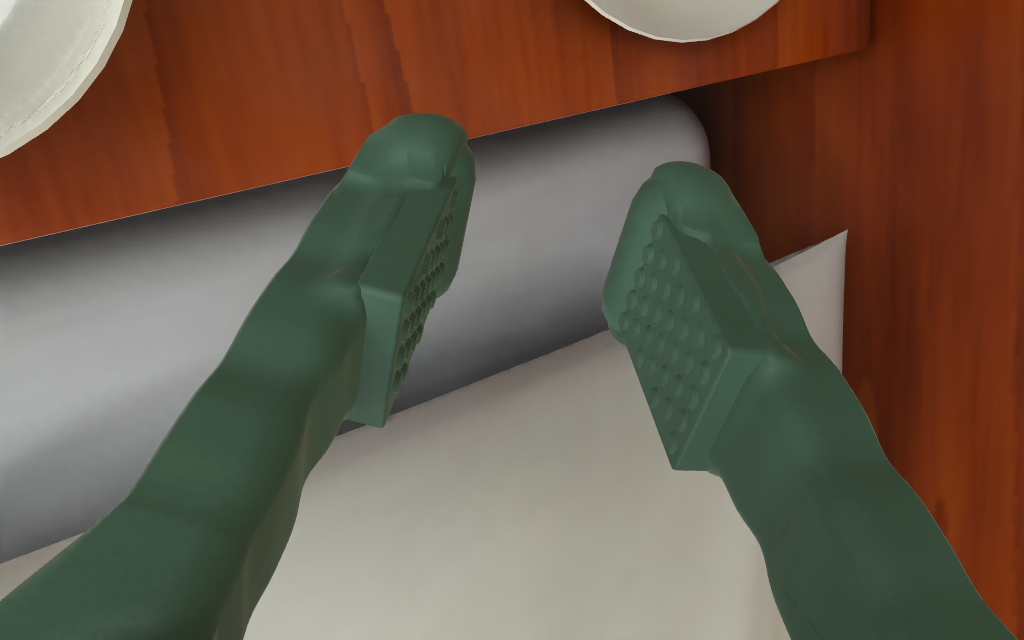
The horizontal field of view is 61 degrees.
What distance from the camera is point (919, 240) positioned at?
0.390 metres

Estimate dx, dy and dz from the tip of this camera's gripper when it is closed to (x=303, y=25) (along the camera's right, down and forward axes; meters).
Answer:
(-0.067, -0.073, 0.123)

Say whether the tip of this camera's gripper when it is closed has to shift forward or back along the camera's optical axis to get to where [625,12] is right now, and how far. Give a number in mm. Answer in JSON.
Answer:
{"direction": "forward", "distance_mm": 159}

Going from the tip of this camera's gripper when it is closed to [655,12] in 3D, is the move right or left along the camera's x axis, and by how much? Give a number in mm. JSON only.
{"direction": "right", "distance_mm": 46}

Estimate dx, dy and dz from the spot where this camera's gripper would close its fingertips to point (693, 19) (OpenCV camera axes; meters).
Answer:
(0.060, -0.093, 0.175)

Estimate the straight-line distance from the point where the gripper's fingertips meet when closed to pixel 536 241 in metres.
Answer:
0.269

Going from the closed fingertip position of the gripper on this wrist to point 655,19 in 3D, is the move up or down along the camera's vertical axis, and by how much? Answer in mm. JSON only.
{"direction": "up", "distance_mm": 90}

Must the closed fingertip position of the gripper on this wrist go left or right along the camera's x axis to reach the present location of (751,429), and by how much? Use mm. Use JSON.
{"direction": "right", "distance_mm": 24}

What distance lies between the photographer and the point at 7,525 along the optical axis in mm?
318

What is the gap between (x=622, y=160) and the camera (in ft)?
1.378

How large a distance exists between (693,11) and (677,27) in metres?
0.011

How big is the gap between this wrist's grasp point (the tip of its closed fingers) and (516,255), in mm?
265

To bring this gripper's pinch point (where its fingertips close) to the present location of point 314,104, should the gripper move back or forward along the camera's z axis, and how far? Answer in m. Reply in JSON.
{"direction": "forward", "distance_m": 0.130}

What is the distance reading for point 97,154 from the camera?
239 millimetres

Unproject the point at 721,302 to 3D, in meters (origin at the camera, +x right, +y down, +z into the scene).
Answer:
(0.026, -0.002, 0.108)

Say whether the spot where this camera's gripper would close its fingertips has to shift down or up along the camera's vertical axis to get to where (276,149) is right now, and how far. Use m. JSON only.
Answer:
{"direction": "up", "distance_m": 0.037}

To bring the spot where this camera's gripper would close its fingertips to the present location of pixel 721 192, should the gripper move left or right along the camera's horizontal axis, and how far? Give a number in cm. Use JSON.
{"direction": "right", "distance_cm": 2.5}

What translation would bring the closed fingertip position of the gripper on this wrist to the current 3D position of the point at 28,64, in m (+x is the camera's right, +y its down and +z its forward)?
(-0.118, -0.045, 0.068)

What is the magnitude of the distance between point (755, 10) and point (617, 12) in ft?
0.207
